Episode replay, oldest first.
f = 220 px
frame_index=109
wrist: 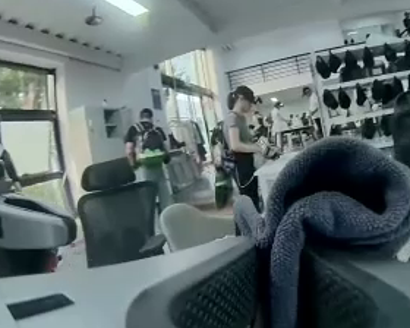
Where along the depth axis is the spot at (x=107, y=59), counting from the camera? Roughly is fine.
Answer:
~3.6 metres
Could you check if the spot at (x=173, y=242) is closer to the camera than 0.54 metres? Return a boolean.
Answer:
False
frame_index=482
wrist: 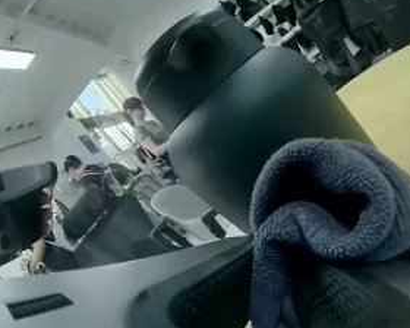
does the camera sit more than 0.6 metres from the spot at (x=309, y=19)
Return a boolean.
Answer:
True
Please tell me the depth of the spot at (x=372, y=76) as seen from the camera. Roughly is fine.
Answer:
~0.3 metres
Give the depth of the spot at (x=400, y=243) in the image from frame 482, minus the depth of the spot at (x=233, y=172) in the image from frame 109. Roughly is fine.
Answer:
-2.0 metres
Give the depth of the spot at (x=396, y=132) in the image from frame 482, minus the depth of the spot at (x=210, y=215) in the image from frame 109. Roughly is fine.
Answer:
-1.1 metres
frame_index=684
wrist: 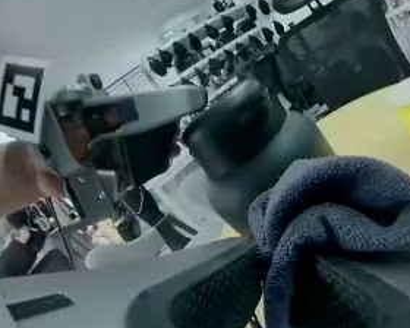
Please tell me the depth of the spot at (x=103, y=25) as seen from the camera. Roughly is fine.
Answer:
~3.0 metres
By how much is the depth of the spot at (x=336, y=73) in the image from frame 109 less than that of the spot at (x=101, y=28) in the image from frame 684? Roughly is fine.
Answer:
0.8 metres
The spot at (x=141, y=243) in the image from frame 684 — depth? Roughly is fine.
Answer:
~1.2 metres
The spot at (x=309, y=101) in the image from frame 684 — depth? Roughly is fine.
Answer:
~1.9 metres
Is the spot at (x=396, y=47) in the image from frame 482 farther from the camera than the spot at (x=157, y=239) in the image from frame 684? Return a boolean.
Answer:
False
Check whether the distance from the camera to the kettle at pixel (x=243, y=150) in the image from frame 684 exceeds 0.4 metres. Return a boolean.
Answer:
False
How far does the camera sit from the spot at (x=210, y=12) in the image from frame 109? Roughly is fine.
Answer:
~2.8 metres
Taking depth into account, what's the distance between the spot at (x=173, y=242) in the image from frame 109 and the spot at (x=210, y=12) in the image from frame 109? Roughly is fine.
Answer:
~3.0 metres
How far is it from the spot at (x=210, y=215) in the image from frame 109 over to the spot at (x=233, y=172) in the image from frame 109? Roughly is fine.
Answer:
~0.8 metres
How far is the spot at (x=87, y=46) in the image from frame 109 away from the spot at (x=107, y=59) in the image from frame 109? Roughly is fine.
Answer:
~0.4 metres
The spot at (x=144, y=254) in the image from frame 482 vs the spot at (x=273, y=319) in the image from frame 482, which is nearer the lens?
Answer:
The spot at (x=273, y=319) in the image from frame 482
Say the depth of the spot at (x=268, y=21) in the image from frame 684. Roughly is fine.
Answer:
~2.8 metres
